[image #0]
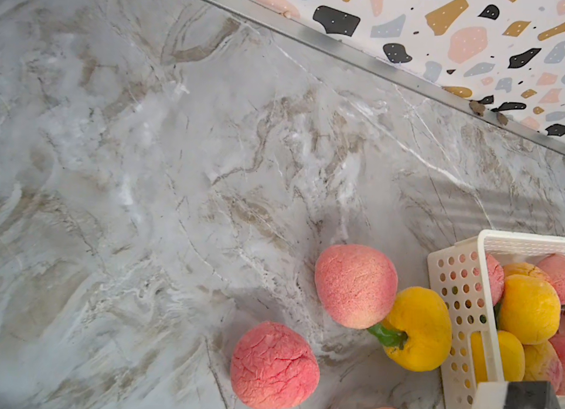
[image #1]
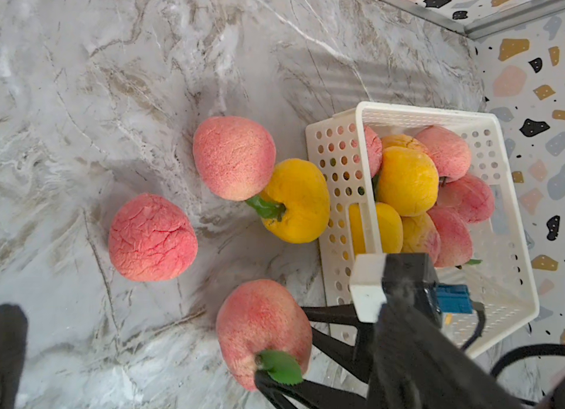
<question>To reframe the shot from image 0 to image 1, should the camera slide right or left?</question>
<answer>right</answer>
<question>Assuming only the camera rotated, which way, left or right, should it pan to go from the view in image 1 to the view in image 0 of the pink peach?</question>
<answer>left</answer>
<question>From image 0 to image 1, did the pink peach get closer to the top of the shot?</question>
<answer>yes</answer>
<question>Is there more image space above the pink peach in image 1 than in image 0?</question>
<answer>no</answer>
